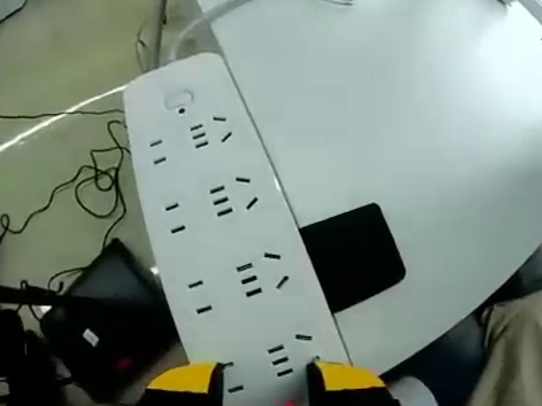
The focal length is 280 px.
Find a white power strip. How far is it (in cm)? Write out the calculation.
Position in the image: (243, 290)
Edge pixels: (160, 268), (291, 216)
Size in the image = √((291 - 160)² + (268 - 216)²) = 141 px
True size ≈ 7.0 cm
Distance = focal length · true size / size in the image = 280 · 7.0 / 141 = 13.9 cm
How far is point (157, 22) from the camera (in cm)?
72.3
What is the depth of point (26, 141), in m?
0.93
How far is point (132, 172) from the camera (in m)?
0.93
